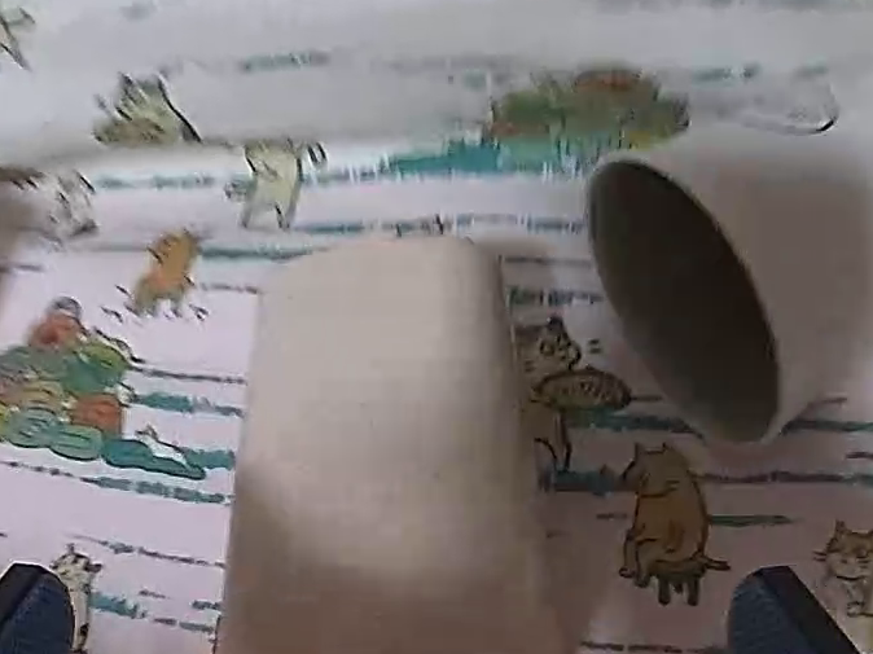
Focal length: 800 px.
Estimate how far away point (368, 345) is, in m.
0.172
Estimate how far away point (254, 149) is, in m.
0.299
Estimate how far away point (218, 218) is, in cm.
29.9
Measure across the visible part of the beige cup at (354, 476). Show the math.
Real span ≈ 6.5 cm
Edges: (236, 463), (546, 499)
Span in the image = √((546 − 236)² + (499 − 463)²) = 312 px
